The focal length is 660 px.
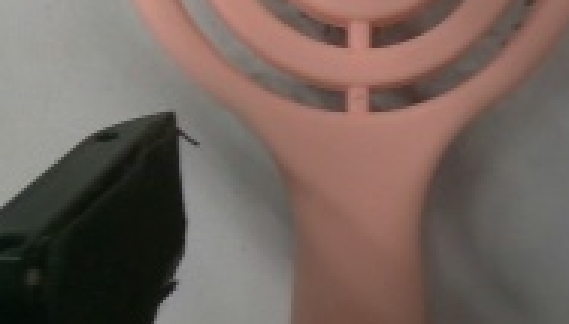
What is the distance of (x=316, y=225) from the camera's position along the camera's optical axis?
10.0 centimetres

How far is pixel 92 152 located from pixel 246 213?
4.7 centimetres

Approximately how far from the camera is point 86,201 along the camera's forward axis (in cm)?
7.4

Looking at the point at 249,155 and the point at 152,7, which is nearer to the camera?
the point at 152,7

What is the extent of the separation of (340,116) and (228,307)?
48 millimetres

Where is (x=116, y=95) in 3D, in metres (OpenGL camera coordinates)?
(-0.031, 0.013, -0.131)

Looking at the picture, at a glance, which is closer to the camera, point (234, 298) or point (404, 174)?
point (404, 174)

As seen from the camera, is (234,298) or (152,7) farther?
(234,298)

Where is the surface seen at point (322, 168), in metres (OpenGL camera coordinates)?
(0.006, -0.001, -0.099)

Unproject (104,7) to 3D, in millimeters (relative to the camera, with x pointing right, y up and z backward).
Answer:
(-34, 30, -132)

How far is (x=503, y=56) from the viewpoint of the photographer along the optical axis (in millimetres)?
87

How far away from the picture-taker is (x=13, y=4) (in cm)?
13.5

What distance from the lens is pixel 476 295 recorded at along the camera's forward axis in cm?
11.9

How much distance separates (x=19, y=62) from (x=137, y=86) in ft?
0.079

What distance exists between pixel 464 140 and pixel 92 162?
6.7cm

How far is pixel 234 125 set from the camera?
12.7 centimetres

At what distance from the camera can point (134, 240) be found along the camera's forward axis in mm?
82

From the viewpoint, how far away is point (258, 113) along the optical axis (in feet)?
0.325

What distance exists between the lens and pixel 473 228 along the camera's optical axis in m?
0.119

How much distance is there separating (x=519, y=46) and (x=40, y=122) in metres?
0.093
